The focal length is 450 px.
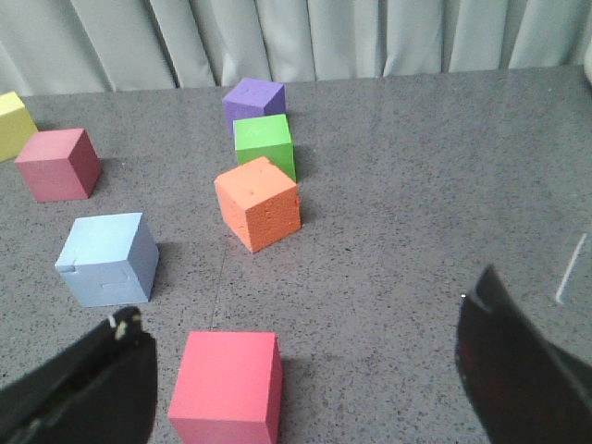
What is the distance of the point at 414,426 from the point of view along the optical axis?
0.33 meters

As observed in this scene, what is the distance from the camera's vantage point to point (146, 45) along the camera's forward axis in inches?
26.86

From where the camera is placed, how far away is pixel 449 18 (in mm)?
654

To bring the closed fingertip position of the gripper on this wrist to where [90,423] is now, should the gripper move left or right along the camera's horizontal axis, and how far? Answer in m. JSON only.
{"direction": "left", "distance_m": 0.041}

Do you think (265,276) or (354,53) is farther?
(354,53)

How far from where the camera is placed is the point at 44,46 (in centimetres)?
69.5

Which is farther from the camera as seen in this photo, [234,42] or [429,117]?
[234,42]

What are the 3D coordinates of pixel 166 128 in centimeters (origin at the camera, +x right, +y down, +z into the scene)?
(-17.9, -11.7, 64.4)

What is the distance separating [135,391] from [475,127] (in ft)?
1.89

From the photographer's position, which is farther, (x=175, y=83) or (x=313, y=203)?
(x=175, y=83)

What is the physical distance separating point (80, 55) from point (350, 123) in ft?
1.41

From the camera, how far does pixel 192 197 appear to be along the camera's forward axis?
52.7cm

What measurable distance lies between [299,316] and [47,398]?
331 mm

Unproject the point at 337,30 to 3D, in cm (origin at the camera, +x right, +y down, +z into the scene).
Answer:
(6.4, -26.4, 66.9)

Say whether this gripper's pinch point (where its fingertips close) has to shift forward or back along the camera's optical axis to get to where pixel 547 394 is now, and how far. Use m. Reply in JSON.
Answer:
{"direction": "back", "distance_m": 0.040}

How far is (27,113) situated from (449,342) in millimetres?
573

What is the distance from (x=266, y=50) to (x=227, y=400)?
1.804 ft

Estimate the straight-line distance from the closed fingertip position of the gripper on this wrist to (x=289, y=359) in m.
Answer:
0.27

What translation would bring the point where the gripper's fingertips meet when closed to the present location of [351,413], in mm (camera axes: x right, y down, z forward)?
(39, 116, 218)

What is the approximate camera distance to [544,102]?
0.62 metres

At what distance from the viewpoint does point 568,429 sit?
0.07 m

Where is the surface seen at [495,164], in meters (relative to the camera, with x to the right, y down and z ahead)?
(0.235, -0.055, 0.532)

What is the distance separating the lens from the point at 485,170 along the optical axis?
0.53 metres

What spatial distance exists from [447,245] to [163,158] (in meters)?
0.36

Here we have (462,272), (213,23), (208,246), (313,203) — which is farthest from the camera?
(213,23)

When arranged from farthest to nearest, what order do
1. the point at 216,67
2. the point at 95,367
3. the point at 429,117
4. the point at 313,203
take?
1. the point at 216,67
2. the point at 429,117
3. the point at 313,203
4. the point at 95,367

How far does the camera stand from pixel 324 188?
0.52 metres
